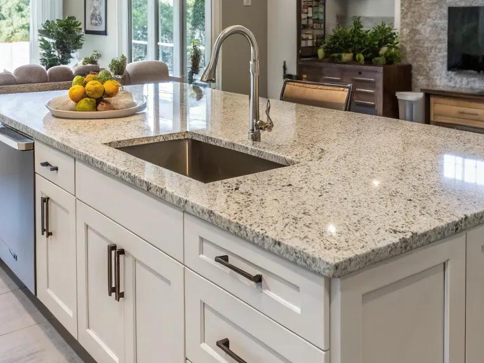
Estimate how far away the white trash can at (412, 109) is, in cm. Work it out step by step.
Edge pixels: (410, 91), (410, 121)
Physical size ≈ 29.8 cm
Size in the image = 121 − 91 = 30 px
Focal length ≈ 600 px
Distance from the camera = focal length × physical size / size in the image = 600 × 29.8 / 30 = 596.0 cm
